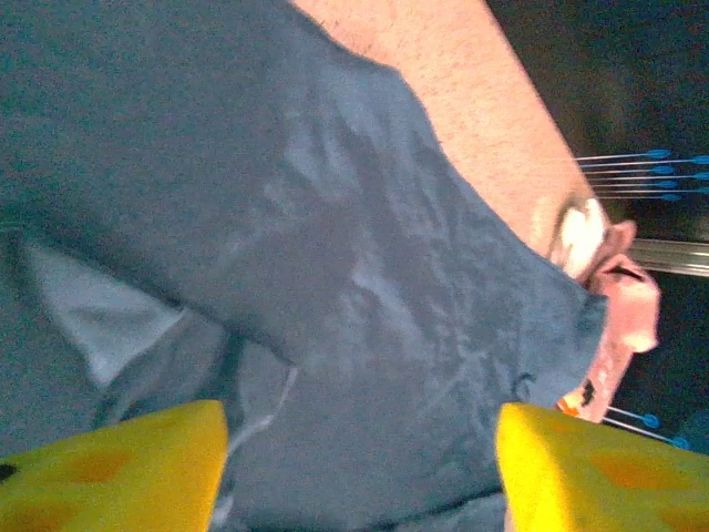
the blue cloth located at (334, 255) z distance from camera - 25.9 centimeters
Distance (the point at (563, 232), the point at (95, 325)) - 47.7 centimeters
the point at (95, 325) depth (from camera) - 17.1 centimeters
the point at (339, 22) depth - 23.9 centimeters
the point at (137, 407) to the blue cloth located at (334, 255) dist - 12.9 centimeters
the point at (563, 232) vs the point at (137, 407) nearer camera - the point at (137, 407)
